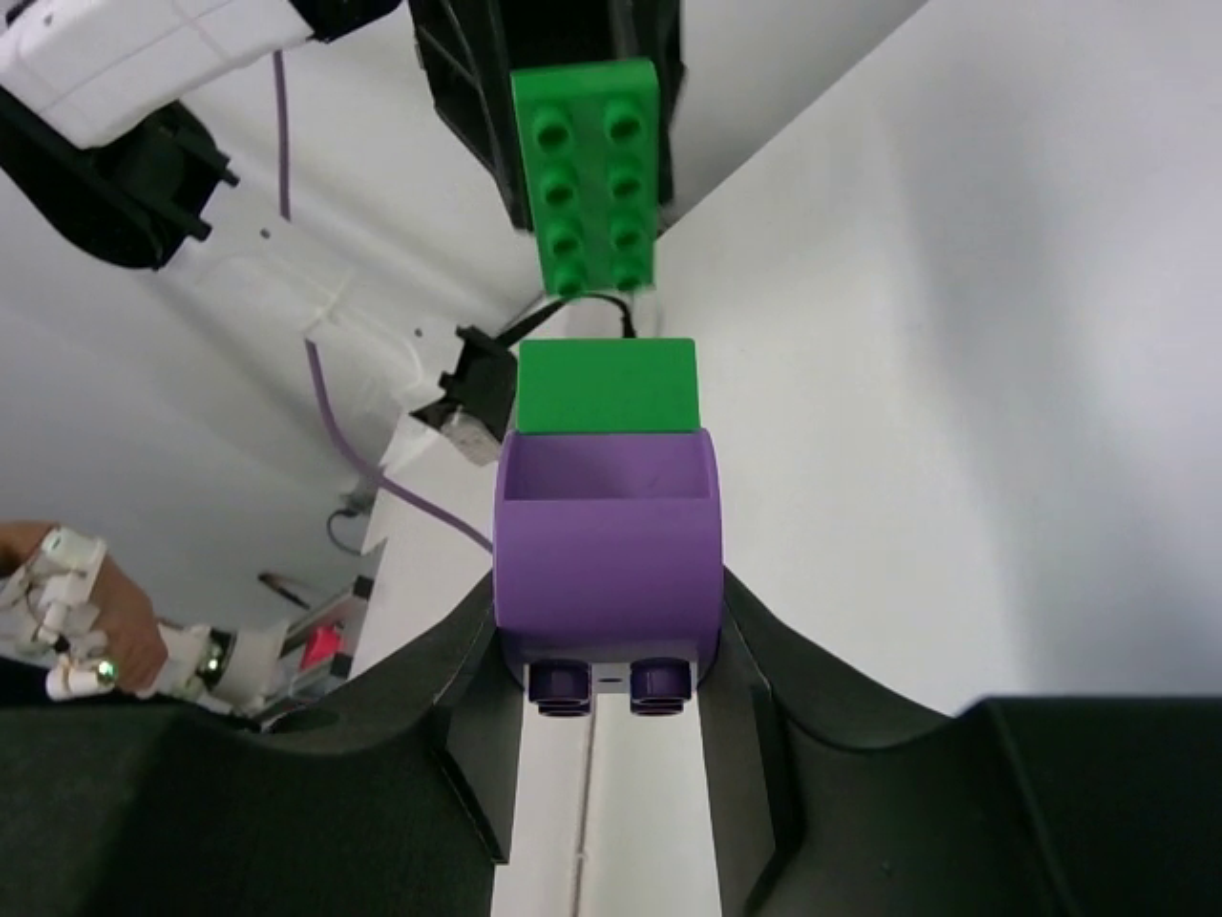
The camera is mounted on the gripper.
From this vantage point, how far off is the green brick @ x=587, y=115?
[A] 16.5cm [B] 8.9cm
A
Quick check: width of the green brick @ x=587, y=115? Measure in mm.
30mm.
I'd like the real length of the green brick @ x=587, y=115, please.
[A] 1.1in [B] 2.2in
B
